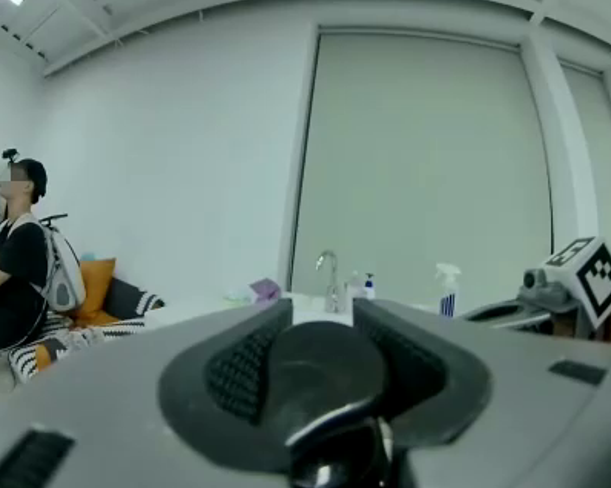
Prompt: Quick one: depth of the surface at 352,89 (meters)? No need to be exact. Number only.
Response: 1.16

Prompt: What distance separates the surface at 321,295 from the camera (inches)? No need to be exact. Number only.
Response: 48

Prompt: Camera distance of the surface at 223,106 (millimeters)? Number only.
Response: 1144

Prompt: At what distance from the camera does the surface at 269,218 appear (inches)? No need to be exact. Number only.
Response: 43

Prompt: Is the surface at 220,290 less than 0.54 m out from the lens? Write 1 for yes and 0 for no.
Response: 0

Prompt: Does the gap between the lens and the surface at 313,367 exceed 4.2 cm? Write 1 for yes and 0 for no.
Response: 1

